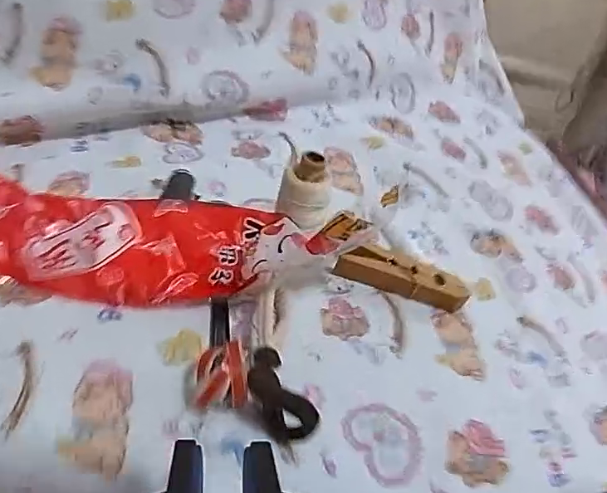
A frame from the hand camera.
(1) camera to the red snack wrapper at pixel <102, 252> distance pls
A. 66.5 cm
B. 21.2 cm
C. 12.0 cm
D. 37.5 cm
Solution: B
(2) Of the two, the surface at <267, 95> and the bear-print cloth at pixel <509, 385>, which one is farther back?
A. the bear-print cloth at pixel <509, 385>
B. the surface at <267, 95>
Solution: B
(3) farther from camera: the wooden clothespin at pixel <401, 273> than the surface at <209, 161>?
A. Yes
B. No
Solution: B
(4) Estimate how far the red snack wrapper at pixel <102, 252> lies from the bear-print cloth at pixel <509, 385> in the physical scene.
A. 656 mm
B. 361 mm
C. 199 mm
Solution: C
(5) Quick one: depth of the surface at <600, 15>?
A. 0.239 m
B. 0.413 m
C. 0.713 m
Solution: C
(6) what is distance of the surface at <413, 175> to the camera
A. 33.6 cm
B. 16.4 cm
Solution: A
